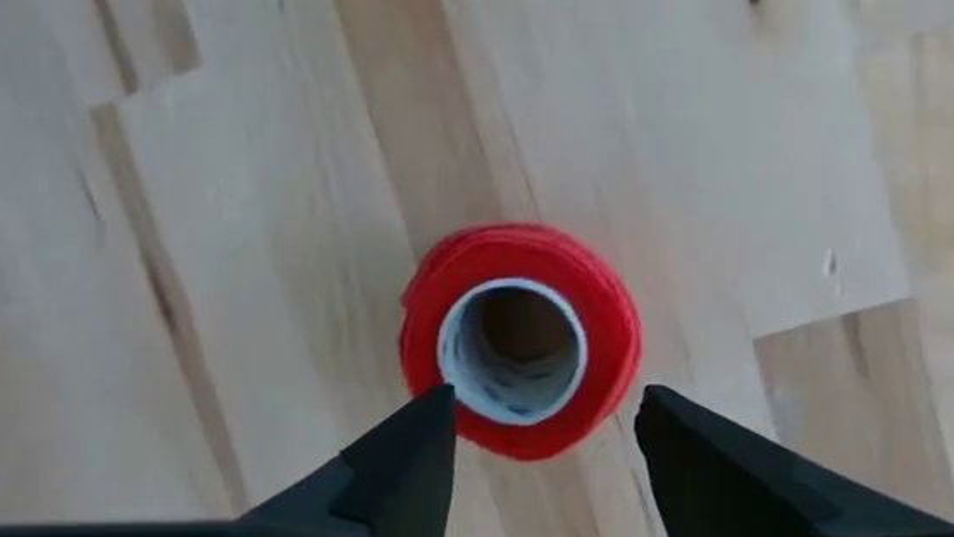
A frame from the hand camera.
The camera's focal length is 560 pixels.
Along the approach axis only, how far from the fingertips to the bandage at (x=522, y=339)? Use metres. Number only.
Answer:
0.056
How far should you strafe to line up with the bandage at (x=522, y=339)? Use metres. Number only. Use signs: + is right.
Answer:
-0.004
